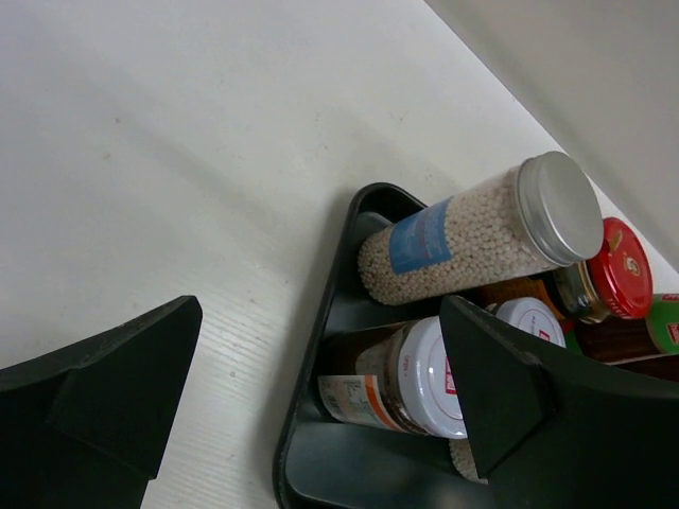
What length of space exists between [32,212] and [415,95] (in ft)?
1.092

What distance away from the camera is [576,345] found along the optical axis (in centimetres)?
30.5

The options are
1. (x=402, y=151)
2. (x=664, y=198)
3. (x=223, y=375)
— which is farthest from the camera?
(x=664, y=198)

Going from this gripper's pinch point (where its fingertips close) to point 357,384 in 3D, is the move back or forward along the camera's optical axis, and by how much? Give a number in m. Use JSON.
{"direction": "forward", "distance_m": 0.080}

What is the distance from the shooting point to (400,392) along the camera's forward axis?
7.95 inches

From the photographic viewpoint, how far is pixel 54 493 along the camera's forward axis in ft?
0.254

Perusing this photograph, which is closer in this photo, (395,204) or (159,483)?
(159,483)

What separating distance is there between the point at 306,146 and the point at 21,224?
18.7 centimetres

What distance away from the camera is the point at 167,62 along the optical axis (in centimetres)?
26.8

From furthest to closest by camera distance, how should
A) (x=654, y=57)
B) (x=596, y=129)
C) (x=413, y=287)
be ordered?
(x=596, y=129) > (x=654, y=57) > (x=413, y=287)

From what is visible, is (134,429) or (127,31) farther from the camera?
(127,31)

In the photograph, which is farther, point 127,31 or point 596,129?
point 596,129

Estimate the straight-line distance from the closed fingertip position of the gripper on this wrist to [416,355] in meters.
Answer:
0.074

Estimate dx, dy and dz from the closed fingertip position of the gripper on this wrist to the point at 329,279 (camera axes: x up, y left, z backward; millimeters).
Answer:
(4, -3, -123)

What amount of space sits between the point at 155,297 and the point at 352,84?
0.803 feet

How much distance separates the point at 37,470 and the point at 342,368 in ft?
0.607

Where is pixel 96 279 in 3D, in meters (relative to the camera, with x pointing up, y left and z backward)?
(-0.010, 0.125, -0.217)

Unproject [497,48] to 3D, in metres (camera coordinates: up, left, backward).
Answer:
(0.263, -0.205, -0.508)

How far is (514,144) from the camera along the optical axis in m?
0.482

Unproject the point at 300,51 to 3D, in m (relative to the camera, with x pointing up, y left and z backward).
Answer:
(0.170, 0.025, -0.334)

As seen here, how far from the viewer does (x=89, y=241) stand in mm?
220

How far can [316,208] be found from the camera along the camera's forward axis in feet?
1.003

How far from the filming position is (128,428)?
3.97 inches

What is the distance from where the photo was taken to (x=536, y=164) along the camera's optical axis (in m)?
0.201

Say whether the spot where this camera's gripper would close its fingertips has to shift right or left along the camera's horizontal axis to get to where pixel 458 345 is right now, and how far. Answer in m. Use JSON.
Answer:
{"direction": "right", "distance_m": 0.045}

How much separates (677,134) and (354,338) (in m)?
0.536

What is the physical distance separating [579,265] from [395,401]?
0.145 meters
